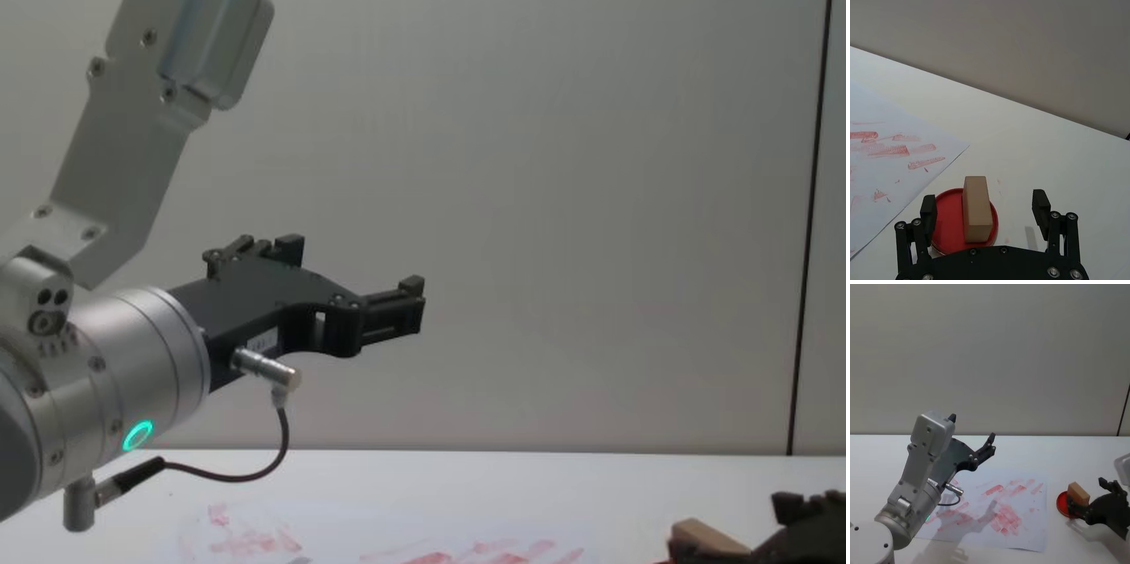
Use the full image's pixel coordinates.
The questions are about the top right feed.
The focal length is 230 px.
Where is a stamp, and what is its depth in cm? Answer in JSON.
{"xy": [977, 209], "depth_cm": 17.8}
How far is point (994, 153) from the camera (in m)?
0.290
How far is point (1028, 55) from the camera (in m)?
0.352
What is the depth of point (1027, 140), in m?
0.315
